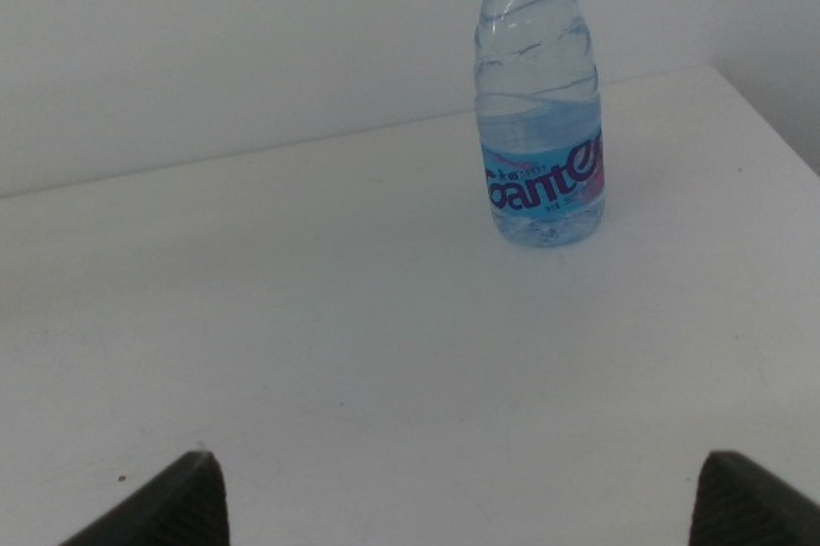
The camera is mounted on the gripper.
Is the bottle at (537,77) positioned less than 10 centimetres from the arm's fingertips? No.
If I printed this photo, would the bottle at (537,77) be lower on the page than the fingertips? No.
